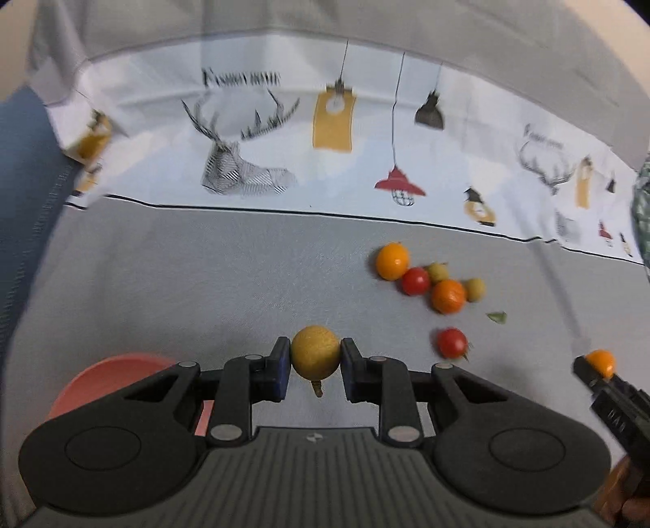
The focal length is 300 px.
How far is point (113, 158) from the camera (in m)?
0.36
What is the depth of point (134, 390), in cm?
7.3
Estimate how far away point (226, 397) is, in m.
0.08
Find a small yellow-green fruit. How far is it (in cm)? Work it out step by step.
Pixel: (315, 345)
Edge pixels: (302, 376), (328, 329)
Span in pixels = sqrt((328 - 302)^2 + (376 - 329)^2) = 54 px
Physical span: about 2.5 cm
Distance = focal length * physical span / span in pixels = 300 * 2.5 / 54 = 13.9 cm
